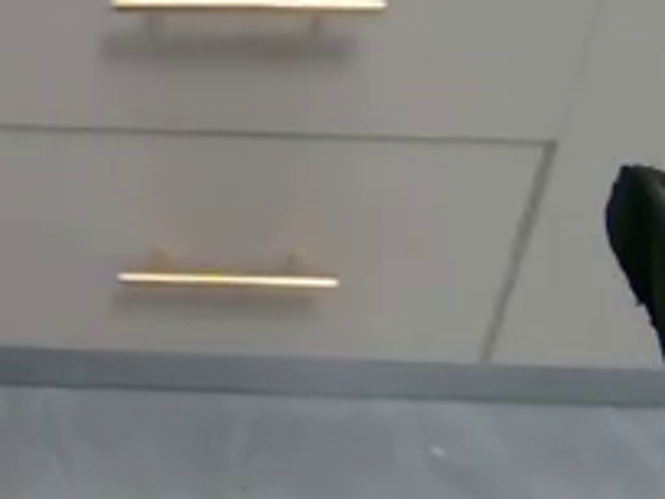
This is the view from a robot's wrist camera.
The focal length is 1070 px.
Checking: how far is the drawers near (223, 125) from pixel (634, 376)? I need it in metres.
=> Best guess: 0.474 m.
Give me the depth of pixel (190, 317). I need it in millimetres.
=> About 825 mm.
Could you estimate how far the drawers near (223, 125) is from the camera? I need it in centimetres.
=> The camera is 69.6 cm from the drawers near (223, 125).
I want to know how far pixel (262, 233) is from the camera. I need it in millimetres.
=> The depth is 766 mm.
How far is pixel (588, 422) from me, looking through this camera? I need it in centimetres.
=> It's about 98.5 cm away.
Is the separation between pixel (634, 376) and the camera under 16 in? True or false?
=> false
